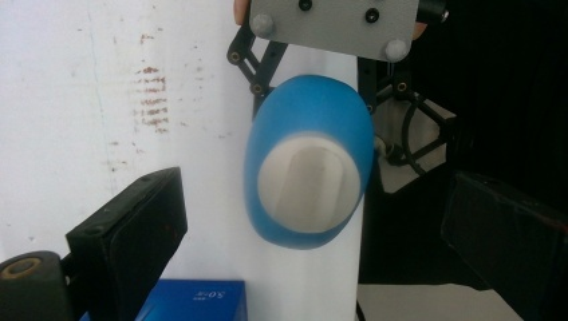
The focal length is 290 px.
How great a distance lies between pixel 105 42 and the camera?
0.313 meters

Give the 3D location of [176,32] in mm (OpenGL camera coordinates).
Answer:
(-117, 139, -313)

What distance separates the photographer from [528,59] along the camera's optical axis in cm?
38.5

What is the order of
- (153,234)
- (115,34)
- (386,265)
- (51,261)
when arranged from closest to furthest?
1. (51,261)
2. (153,234)
3. (115,34)
4. (386,265)

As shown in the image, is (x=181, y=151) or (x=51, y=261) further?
(x=181, y=151)

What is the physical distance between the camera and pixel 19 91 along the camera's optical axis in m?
0.323

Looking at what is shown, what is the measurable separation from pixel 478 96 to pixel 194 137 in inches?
16.50

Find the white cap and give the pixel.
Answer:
(308,187)

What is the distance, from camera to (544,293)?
0.206 feet

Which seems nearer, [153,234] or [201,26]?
[153,234]

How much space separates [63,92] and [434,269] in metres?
0.584

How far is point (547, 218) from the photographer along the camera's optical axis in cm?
6.3

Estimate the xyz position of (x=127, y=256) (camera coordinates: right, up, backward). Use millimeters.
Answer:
(-36, -22, -66)

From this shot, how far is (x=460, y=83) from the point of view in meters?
0.452

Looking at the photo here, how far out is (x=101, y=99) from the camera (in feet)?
1.063

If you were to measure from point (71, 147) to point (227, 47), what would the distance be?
0.215 meters

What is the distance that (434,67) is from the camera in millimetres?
453

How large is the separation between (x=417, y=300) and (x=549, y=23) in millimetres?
1139
